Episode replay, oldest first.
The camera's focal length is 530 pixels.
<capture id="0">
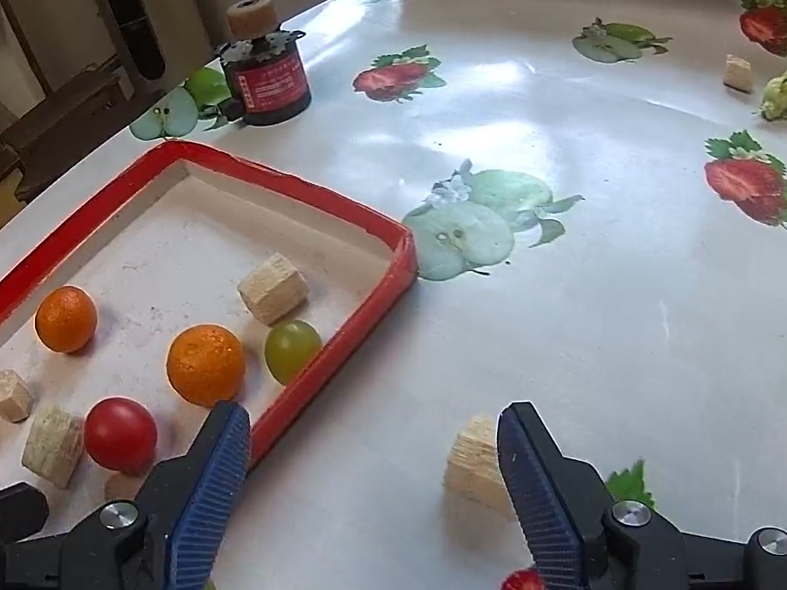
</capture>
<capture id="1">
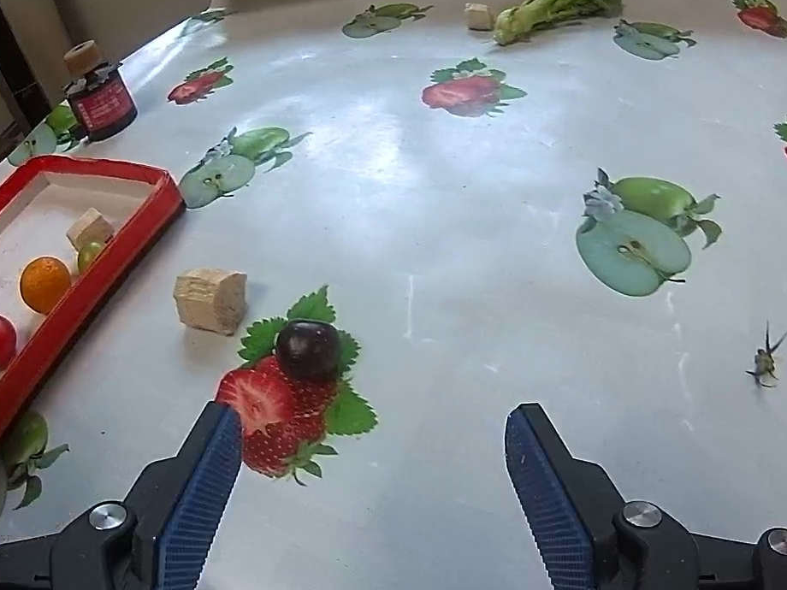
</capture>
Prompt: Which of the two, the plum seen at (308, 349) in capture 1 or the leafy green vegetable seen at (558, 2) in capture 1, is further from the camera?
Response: Looks like the leafy green vegetable.

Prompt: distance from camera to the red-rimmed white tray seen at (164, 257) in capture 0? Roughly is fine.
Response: Close to 0.29 metres.

